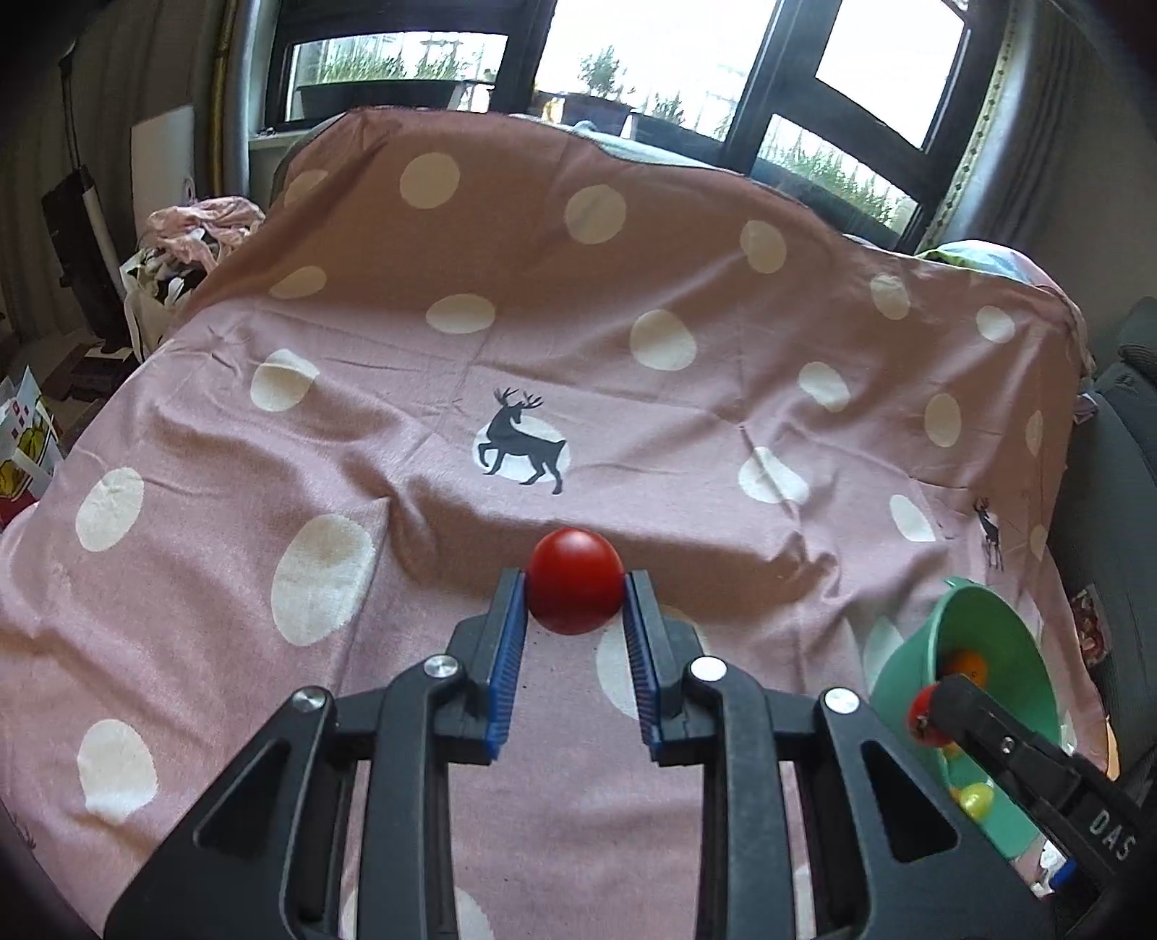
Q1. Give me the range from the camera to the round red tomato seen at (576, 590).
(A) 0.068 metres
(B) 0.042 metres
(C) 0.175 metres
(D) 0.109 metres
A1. D

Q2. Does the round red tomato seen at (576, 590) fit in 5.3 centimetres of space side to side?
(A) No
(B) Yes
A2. B

